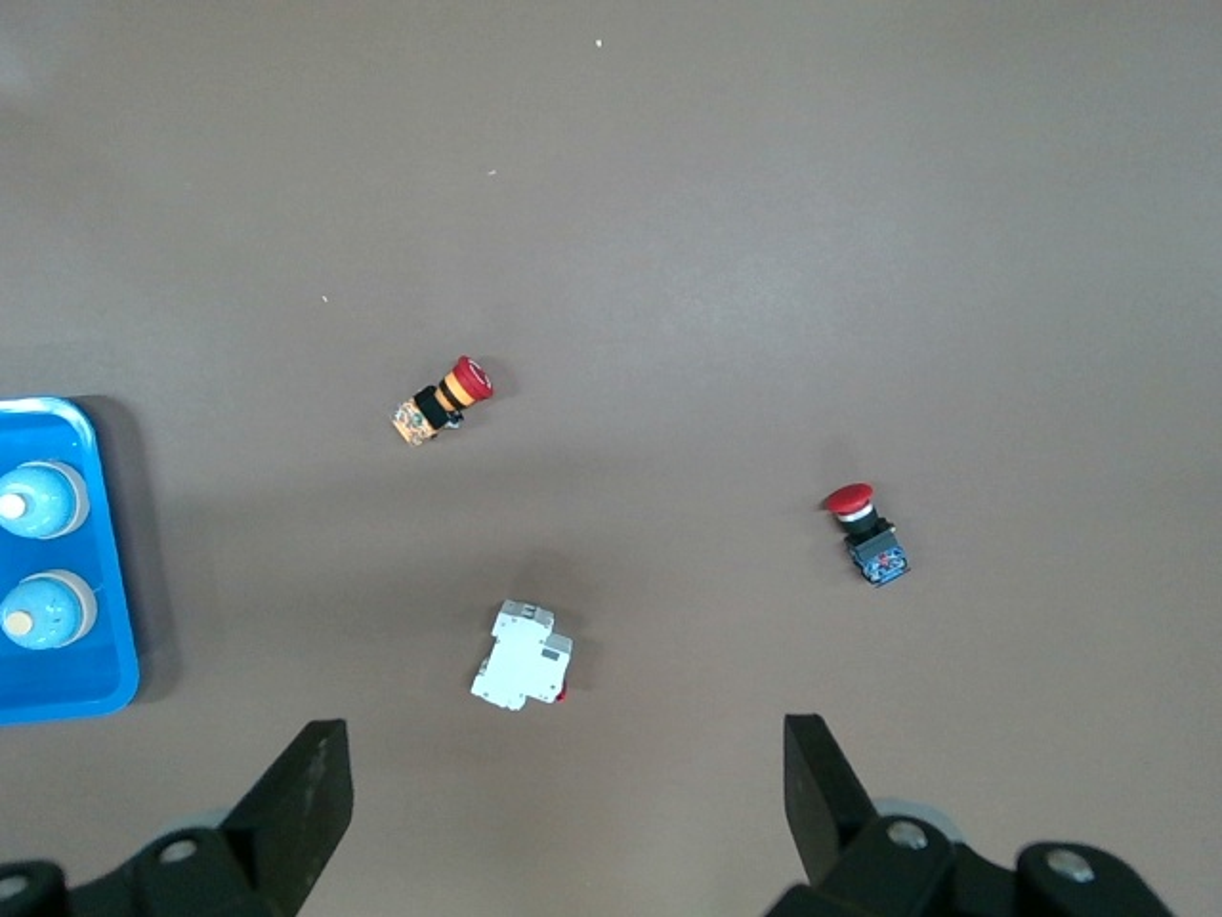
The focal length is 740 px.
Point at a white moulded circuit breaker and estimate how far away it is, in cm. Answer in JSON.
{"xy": [527, 663], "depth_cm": 59.0}
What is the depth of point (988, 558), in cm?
61.1
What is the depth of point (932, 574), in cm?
61.3
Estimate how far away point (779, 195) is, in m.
0.576
